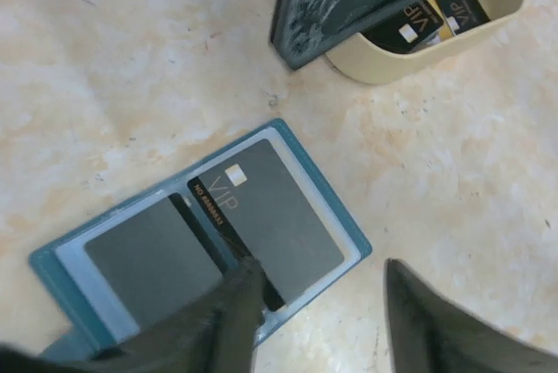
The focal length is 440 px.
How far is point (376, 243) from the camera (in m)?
0.291
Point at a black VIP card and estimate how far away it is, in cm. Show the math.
Pixel: (249, 195)
Endpoints: (225, 159), (310, 286)
Size in pixels = √((310 − 225)² + (286 − 159)²) = 153 px
Actual size ≈ 8.5 cm
Distance = focal length × actual size ÷ size in pixels = 440 × 8.5 ÷ 153 = 24.4 cm
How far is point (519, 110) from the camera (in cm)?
38.4
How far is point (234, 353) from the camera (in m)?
0.103
